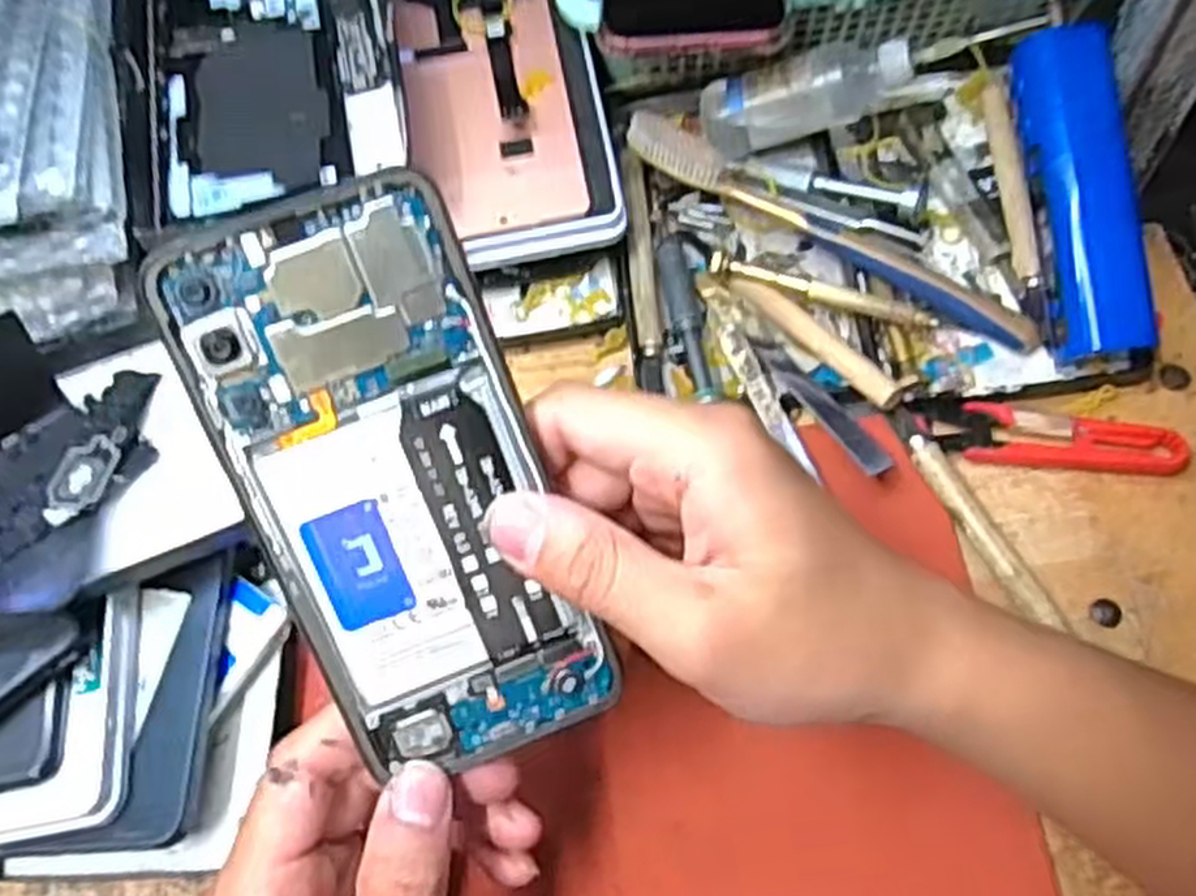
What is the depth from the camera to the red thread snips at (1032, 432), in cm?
40.5
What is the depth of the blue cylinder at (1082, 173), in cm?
41.1
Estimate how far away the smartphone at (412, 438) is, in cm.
27.2
